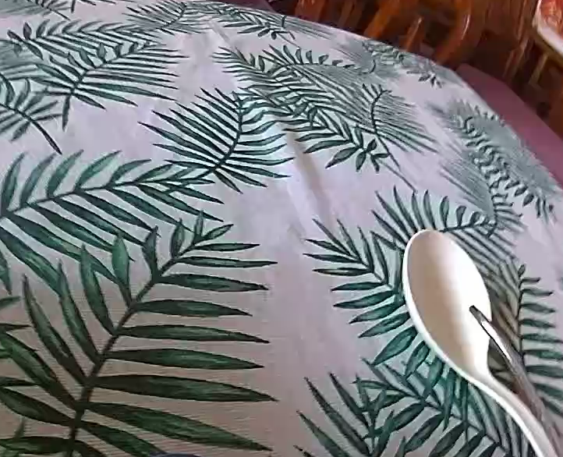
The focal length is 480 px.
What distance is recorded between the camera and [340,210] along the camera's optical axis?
246 mm

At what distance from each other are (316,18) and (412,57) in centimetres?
31.7

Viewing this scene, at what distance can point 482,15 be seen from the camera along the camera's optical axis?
65.5cm

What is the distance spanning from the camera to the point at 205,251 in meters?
0.189

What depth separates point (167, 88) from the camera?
28.4 centimetres

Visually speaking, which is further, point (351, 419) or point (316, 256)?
point (316, 256)

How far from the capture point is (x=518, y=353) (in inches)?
8.77

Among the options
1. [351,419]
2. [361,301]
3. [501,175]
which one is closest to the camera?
[351,419]

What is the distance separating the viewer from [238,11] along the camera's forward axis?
47.2 cm

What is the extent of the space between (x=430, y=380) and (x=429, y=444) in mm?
29

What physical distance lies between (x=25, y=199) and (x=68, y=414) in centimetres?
10.0

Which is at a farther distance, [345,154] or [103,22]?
[103,22]

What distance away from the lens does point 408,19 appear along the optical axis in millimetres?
628

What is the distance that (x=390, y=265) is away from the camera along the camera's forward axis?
22.8 cm

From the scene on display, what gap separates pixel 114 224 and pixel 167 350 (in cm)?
6.2

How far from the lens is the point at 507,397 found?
0.171 metres

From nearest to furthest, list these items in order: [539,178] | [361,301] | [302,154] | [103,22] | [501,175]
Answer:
[361,301]
[302,154]
[103,22]
[501,175]
[539,178]

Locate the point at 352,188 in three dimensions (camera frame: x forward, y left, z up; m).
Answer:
(0.267, -0.040, 0.023)

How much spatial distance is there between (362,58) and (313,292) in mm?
357

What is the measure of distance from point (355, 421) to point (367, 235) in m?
0.105

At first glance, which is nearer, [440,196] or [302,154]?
[302,154]

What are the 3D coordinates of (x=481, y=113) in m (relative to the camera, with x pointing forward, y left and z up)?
(0.515, -0.234, 0.143)

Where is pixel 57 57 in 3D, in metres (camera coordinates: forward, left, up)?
(0.288, 0.140, 0.125)
